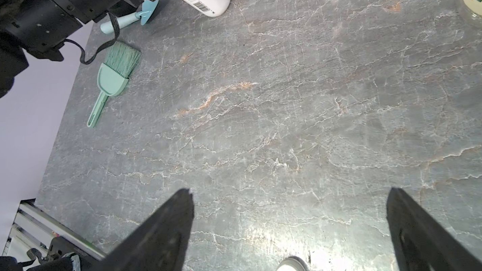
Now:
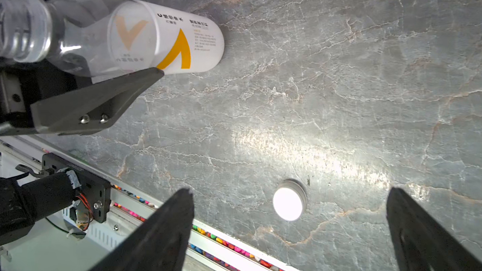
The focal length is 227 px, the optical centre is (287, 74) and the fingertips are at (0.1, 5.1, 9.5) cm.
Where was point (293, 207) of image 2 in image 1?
out of view
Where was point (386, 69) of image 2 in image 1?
[370, 139]
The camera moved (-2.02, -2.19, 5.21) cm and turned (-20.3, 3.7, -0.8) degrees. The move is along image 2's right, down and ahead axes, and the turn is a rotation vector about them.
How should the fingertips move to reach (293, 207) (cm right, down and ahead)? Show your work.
Same point in image 1: out of view, so can't triangulate
Estimated depth ≈ 26.3 cm
Right of the camera ≈ 0.6 cm
Down from the camera ≈ 14.3 cm
Offset = (right, down, depth) − fingertips = (0.6, 14.3, 26.3) − (0.1, 5.1, 9.5) = (0.5, 9.2, 16.8) cm
If I closed now, would that point be between the fingertips? no
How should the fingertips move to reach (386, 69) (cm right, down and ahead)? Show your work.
Same point in image 1: (370, 139)
Lens distortion: small
With the camera's turn undone = (370, 139) rotated by (20.3, -3.7, 0.8) degrees = (351, 57)
Disparity in x = 351 − 386 = -35 px
Pixels from centre = 351 − 287 = 64 px
Depth = (focal length × move right − pixels from centre × move ahead) / disparity = (227 × (-2.02) − 64 × 5.21) / (-35) = (-458.54 − 333.44) / (-35) = -791.98 / (-35) = 22.6 cm
Right of the camera = (x − centre x) × depth / focal length = (386 − 287) × 22.6 / 227 = 9.9 cm
Down from the camera = (y − centre y) × depth / focal length = (69 − 74) × 22.6 / 227 = -0.5 cm
Offset = (right, down, depth) − fingertips = (9.9, -0.5, 22.6) − (0.1, 5.1, 9.5) = (9.8, -5.6, 13.1) cm
If I closed now, would that point be between the fingertips? no
